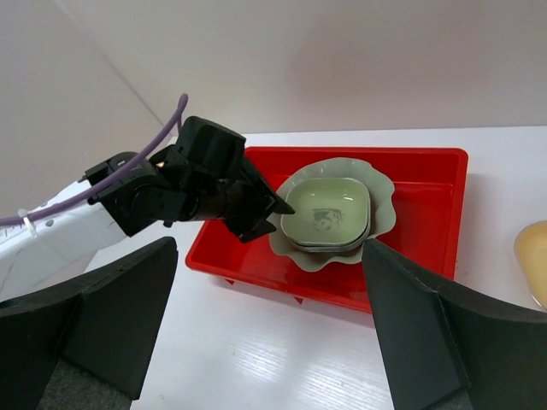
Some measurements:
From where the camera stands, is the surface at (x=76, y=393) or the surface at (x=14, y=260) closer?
The surface at (x=76, y=393).

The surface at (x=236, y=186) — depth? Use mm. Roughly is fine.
443 millimeters.

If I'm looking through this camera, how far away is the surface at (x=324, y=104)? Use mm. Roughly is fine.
716 millimeters.

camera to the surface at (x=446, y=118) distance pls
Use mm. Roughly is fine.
638 millimeters.

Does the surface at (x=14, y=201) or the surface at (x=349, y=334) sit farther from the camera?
The surface at (x=14, y=201).

